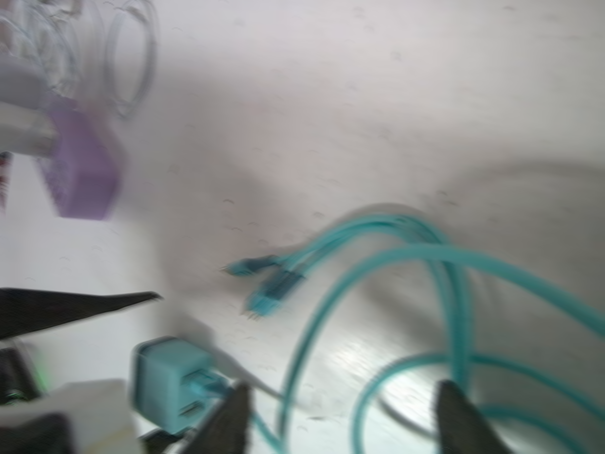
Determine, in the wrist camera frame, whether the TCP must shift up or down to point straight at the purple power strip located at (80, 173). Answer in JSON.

{"estimate": "up"}

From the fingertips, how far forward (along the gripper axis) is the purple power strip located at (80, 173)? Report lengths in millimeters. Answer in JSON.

{"estimate_mm": 174}

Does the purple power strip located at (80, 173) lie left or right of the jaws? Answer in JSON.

{"estimate": "left"}

